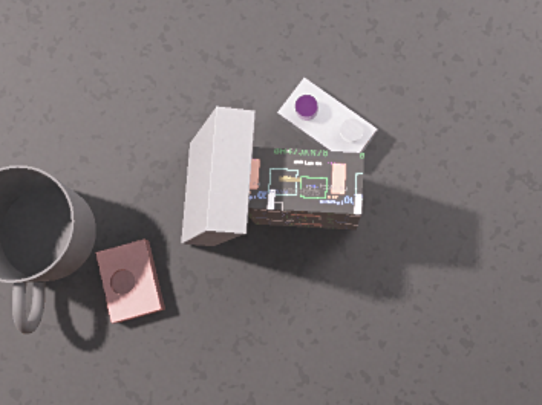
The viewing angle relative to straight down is 8 degrees.
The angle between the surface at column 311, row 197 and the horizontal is 0 degrees.
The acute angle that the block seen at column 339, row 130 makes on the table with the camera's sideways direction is 37 degrees.
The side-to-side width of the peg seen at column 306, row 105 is 0.8 inches.
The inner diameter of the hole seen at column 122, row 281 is 0.8 inches.
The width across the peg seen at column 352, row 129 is 0.8 inches.
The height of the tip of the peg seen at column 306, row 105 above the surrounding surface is 0.6 inches.
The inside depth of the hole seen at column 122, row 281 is 0.3 inches.
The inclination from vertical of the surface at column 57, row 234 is 90 degrees.
